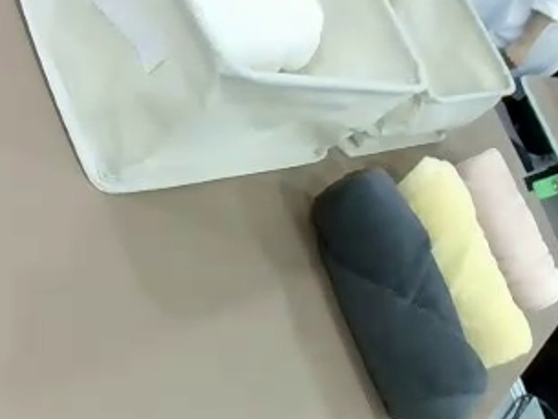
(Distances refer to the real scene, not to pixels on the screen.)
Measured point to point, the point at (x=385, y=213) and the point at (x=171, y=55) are 23 cm apart.
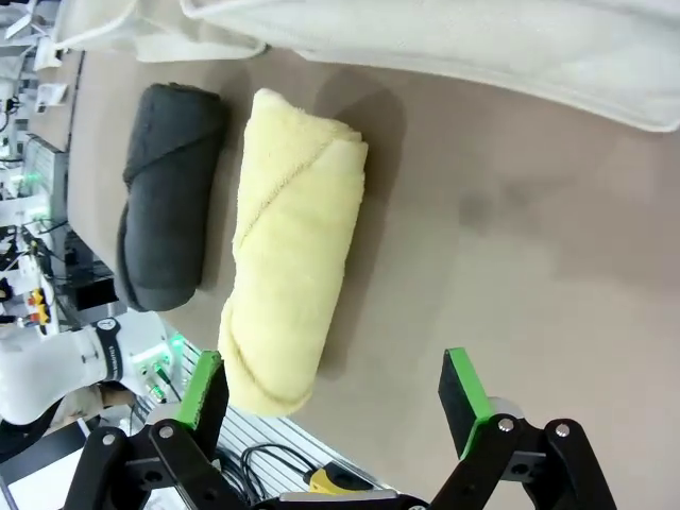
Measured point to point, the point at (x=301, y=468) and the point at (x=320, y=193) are 52 cm apart.
